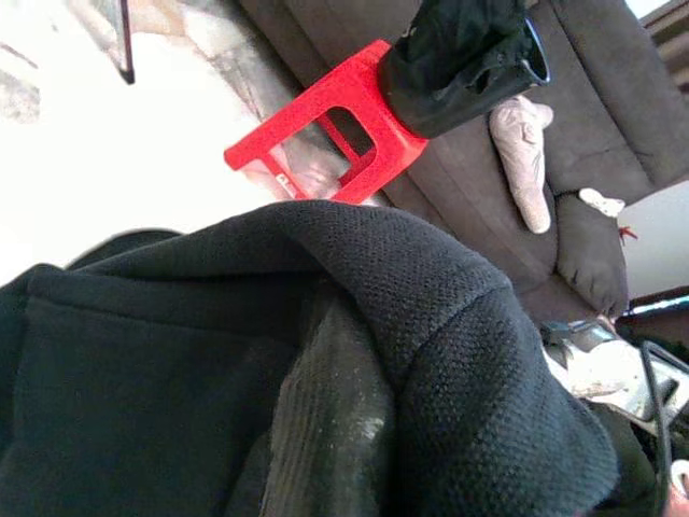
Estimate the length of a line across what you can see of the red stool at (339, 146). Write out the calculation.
True size ≈ 27.2 cm
Endpoints: (301, 95), (374, 192)
Size in the image = √((374 - 301)² + (192 - 95)²) = 121 px
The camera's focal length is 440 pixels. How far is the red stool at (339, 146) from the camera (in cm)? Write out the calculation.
Distance = focal length · true size / size in the image = 440 · 27.2 / 121 = 98.9 cm
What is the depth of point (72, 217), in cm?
80.8
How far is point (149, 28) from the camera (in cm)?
105.4
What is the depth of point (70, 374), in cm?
12.0
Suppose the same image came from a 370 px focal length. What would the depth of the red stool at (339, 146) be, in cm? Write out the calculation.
Distance = focal length · true size / size in the image = 370 · 27.2 / 121 = 83.2 cm
